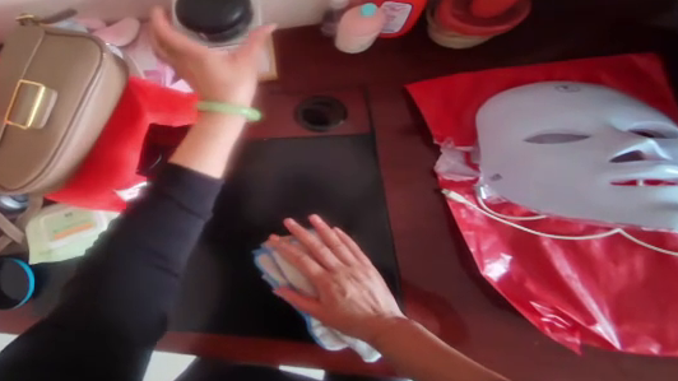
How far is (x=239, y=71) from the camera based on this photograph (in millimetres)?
359

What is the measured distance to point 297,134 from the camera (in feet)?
1.97

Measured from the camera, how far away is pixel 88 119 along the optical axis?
1.081ft

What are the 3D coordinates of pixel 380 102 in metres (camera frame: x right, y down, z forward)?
(0.057, -0.159, 0.602)

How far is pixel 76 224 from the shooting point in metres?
0.48

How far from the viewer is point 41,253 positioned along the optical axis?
483mm

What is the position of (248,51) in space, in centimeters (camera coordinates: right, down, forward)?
(-7.3, -17.1, 35.8)

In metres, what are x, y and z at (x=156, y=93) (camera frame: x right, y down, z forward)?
(-0.202, -0.148, 0.430)

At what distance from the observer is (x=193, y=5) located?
1.140ft

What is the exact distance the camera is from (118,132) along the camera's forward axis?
15.51 inches

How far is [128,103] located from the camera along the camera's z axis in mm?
394

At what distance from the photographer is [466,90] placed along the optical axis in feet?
1.98
